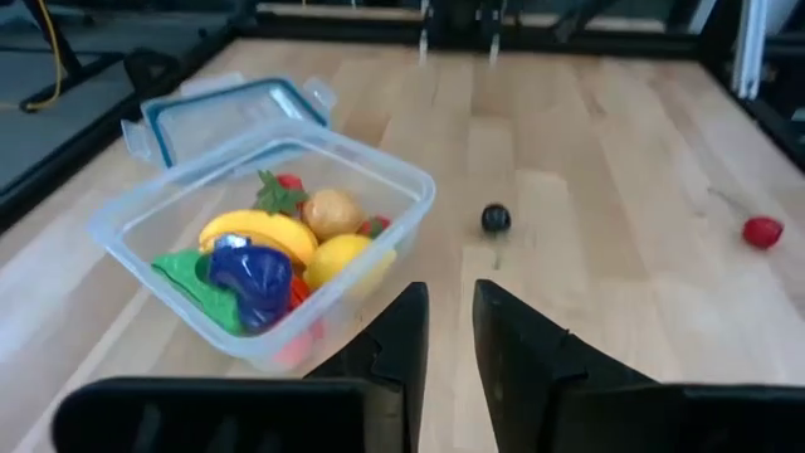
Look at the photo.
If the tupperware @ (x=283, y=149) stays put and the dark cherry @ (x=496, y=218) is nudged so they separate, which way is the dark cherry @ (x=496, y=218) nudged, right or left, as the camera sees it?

right

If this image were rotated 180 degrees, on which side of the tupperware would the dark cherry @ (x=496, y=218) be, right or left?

left

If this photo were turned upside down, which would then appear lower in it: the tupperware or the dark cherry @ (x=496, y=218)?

the tupperware

